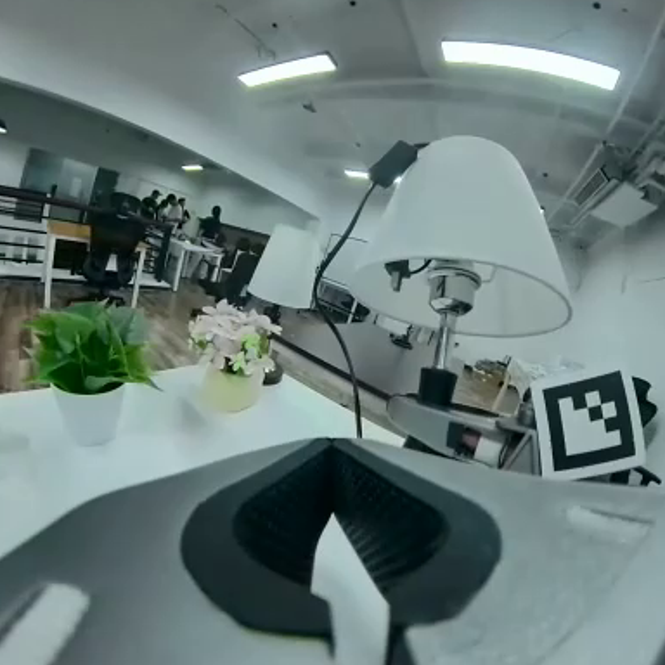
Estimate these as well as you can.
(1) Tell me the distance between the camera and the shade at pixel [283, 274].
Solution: Roughly 562 mm.
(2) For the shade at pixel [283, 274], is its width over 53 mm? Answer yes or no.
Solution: Yes.
